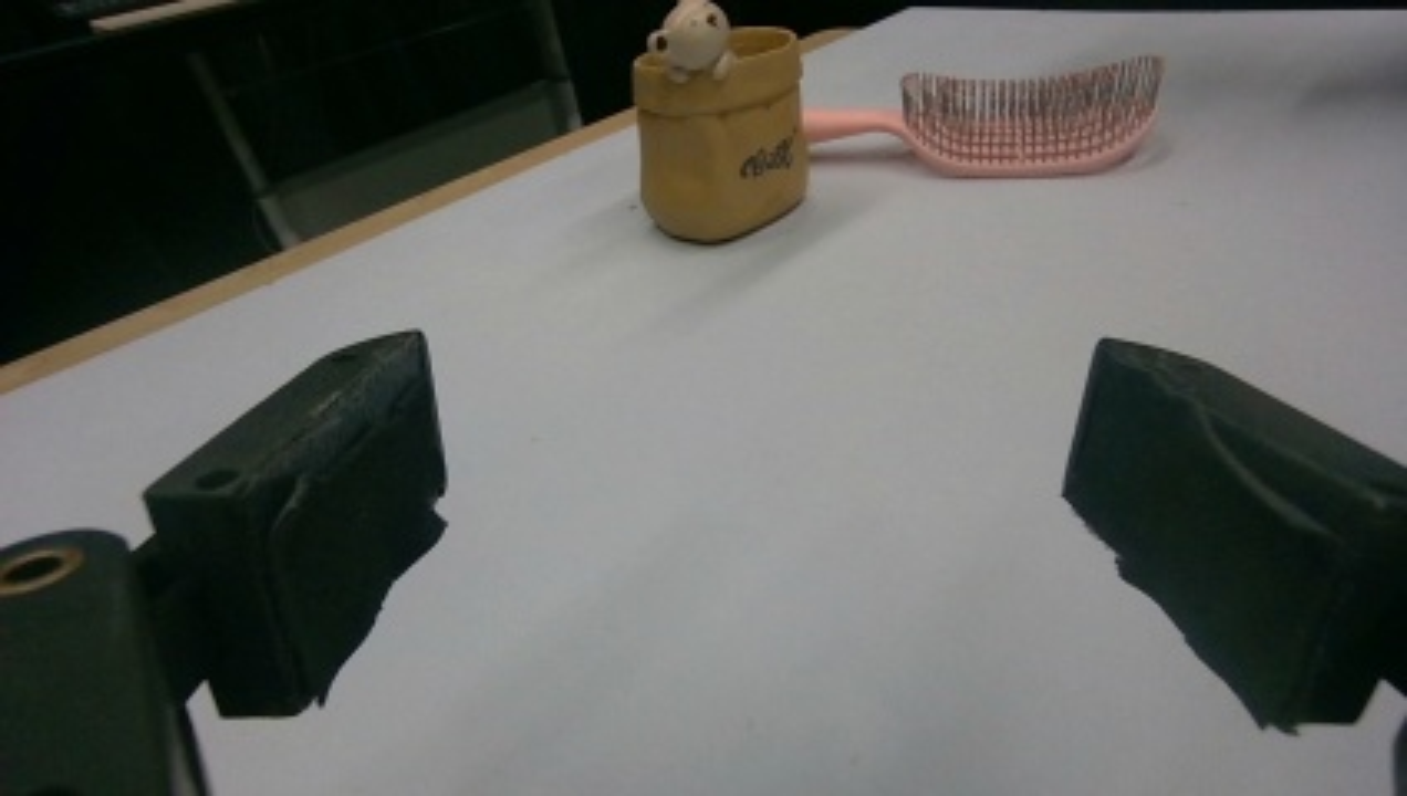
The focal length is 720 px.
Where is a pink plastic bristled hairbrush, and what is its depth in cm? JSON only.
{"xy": [1056, 124], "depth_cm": 35.7}
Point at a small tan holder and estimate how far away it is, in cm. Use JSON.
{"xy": [721, 124], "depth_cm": 31.1}
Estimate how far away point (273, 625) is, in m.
0.07
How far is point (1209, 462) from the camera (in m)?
0.07
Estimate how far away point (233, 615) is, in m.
0.07
